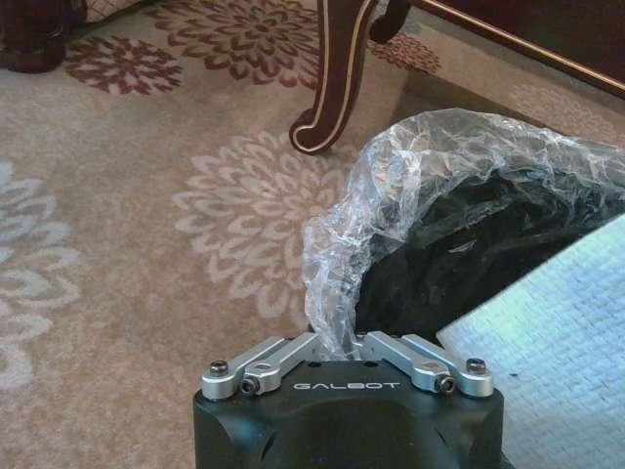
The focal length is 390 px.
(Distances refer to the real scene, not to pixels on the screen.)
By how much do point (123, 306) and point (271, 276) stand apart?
7.75 inches

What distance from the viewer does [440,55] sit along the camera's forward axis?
1341 millimetres

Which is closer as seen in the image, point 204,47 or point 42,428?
point 42,428

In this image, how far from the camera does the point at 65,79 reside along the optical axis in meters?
0.709

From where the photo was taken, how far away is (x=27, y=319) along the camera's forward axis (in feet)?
1.413

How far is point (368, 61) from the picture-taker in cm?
113.8

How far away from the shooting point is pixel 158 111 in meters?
0.724

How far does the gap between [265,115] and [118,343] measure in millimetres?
545

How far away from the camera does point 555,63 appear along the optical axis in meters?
0.536

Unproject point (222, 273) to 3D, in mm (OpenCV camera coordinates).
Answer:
(-131, 47, 540)

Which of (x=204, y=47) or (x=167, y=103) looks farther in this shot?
(x=204, y=47)

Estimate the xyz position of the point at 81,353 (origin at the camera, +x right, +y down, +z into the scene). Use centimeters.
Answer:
(-26.0, 12.7, 42.5)

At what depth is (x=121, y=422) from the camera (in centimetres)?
39.3

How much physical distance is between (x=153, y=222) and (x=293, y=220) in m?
0.216

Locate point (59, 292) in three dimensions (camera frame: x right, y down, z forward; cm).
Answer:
(-30.9, 6.4, 46.0)

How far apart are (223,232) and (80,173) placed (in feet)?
0.770

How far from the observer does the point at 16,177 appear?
54.5cm

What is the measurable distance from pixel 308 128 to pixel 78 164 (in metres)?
0.391

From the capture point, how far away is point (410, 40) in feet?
4.420

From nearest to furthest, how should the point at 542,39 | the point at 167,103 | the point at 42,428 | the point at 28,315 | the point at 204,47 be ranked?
the point at 42,428 → the point at 28,315 → the point at 542,39 → the point at 167,103 → the point at 204,47

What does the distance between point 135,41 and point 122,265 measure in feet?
1.997

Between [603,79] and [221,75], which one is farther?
[221,75]

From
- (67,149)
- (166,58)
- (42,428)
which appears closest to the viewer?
(42,428)
